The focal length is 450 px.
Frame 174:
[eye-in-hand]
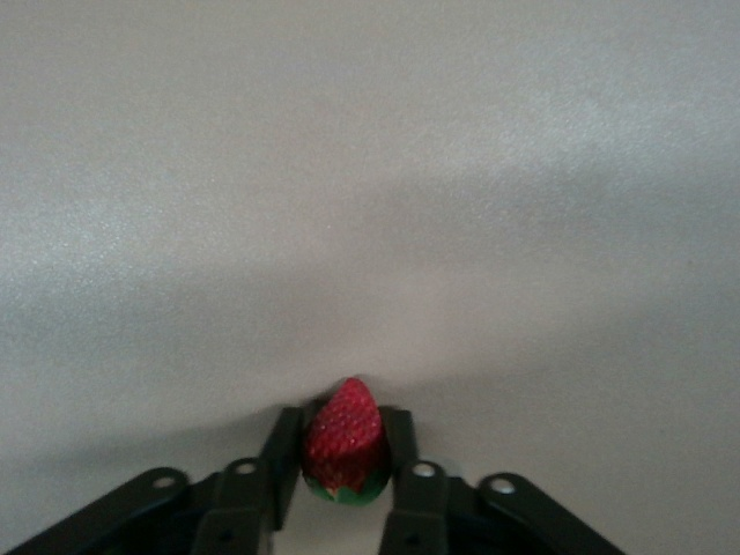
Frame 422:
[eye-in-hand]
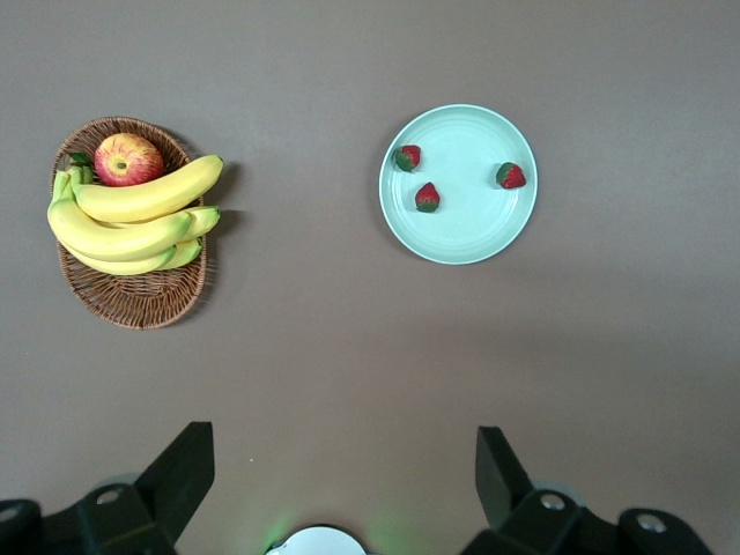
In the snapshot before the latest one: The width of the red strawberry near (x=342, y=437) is 1 in.
